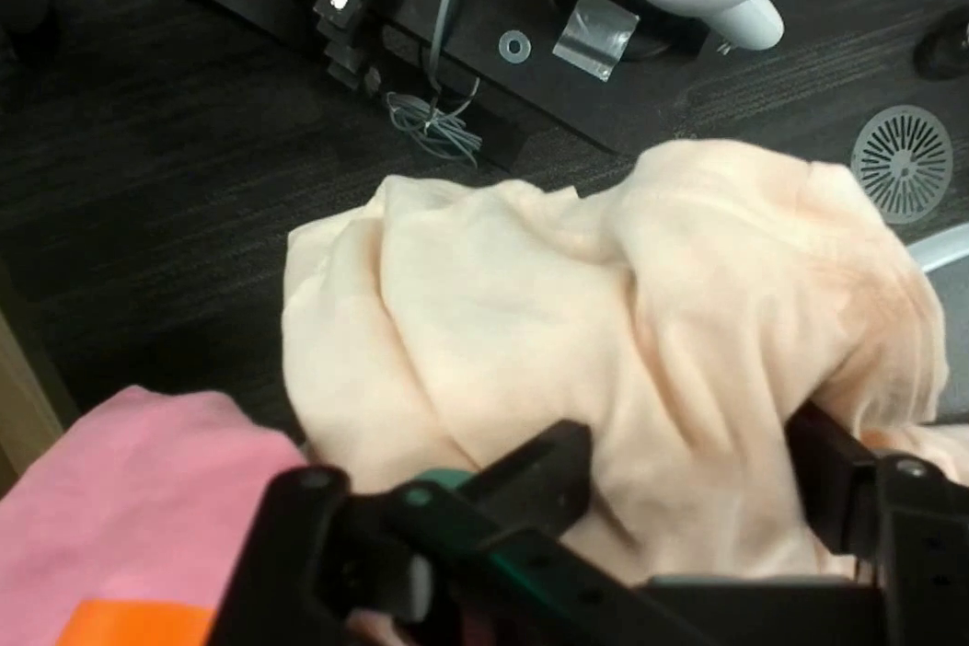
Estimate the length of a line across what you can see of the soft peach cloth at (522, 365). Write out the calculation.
Physical size ~ 14.6 cm
Edges: (285, 375), (943, 350)
Apparent size = sqrt((943 - 285)**2 + (375 - 350)**2) = 658 px
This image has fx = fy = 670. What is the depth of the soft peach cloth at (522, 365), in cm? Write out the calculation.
Distance = focal length * physical size / apparent size = 670 * 14.6 / 658 = 14.9 cm
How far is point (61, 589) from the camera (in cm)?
15.1
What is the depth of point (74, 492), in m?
0.173
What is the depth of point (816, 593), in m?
0.094
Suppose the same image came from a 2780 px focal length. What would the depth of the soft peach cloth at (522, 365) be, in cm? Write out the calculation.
Distance = focal length * physical size / apparent size = 2780 * 14.6 / 658 = 61.7 cm
